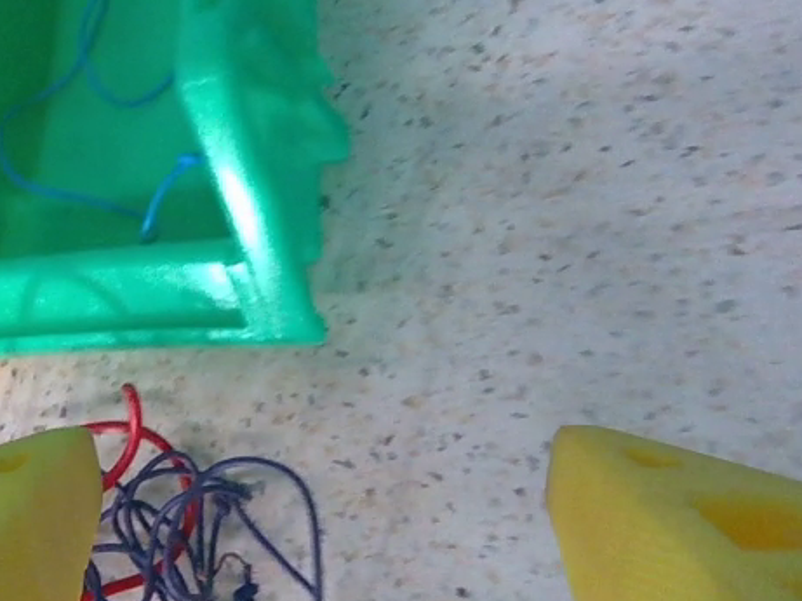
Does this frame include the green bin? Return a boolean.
true

